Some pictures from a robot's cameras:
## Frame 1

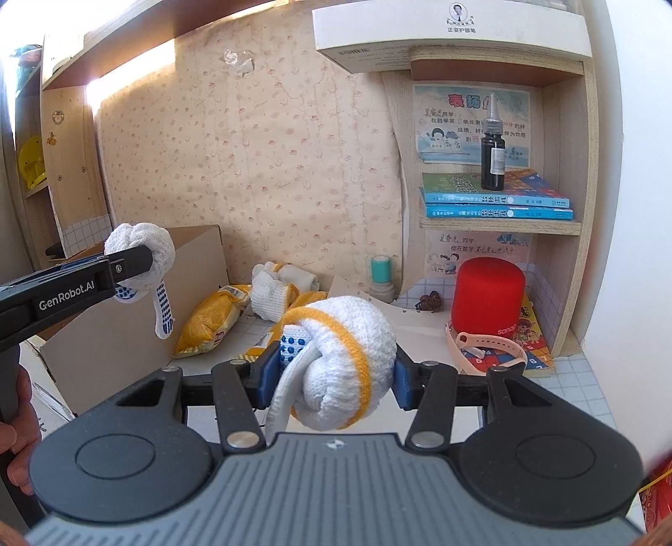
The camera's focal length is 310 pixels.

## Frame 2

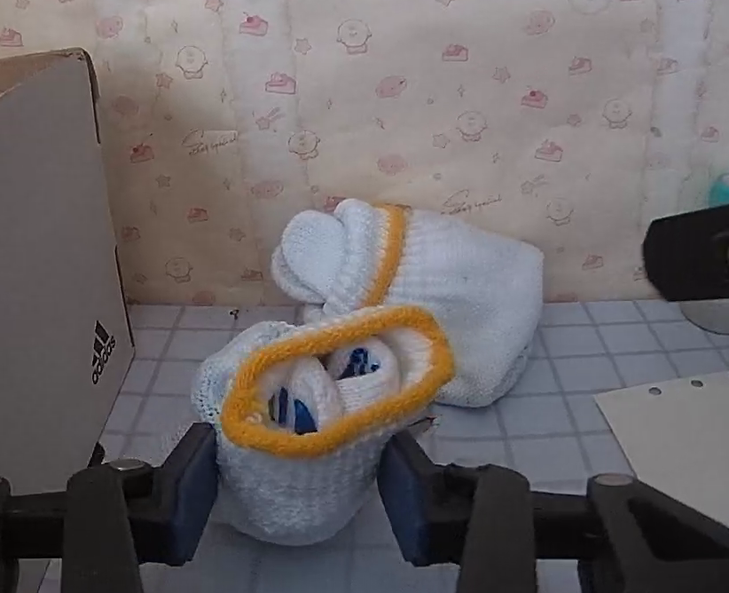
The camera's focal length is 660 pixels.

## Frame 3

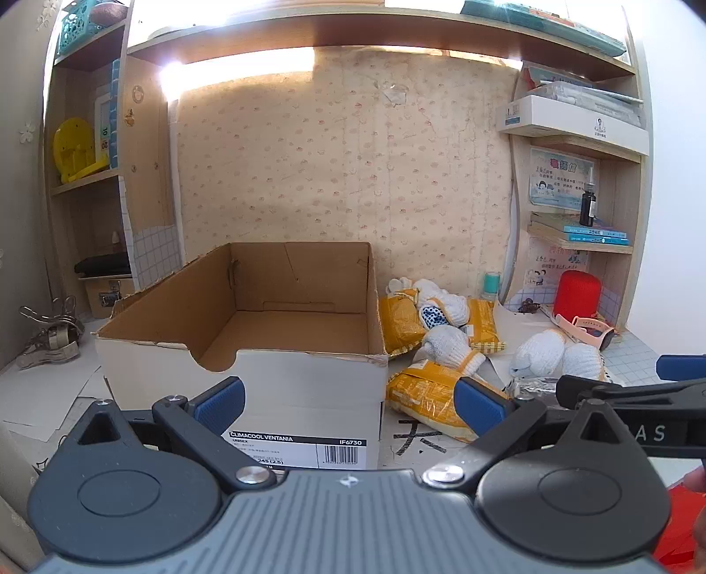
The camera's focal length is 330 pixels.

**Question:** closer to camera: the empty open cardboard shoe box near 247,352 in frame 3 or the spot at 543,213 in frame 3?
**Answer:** empty open cardboard shoe box near 247,352 in frame 3

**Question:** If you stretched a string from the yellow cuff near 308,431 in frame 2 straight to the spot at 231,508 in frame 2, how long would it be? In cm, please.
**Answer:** 2.6

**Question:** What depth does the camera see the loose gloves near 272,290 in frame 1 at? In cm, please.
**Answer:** 36.7

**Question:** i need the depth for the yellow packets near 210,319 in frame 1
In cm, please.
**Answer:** 33.2

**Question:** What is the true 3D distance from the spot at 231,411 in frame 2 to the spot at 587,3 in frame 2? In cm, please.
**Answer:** 18.2

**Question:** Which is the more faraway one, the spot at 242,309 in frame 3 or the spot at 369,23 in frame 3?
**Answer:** spot at 242,309 in frame 3

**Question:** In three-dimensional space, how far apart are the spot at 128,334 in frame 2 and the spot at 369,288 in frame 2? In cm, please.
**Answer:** 9.1

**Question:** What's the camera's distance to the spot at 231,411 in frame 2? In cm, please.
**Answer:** 12.1

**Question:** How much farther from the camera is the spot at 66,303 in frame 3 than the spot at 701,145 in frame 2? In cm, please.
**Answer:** 16.6

